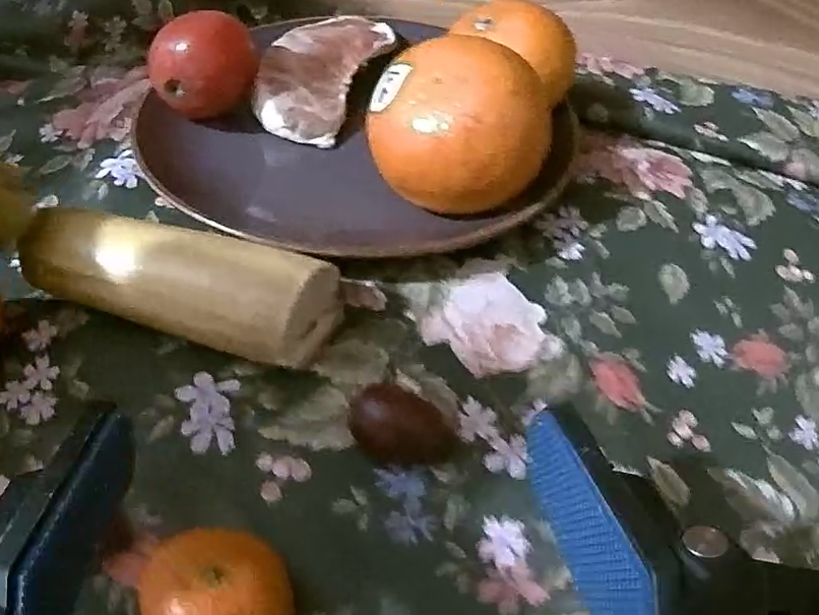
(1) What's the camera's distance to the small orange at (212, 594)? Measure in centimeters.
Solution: about 11.2 cm
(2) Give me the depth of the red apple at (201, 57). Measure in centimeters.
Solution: about 24.8 cm
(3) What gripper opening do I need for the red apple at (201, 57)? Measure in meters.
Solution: about 0.047 m
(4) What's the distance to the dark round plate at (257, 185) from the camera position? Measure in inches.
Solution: about 9.8 in
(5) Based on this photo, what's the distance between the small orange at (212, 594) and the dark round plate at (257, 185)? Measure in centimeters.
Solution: about 16.7 cm
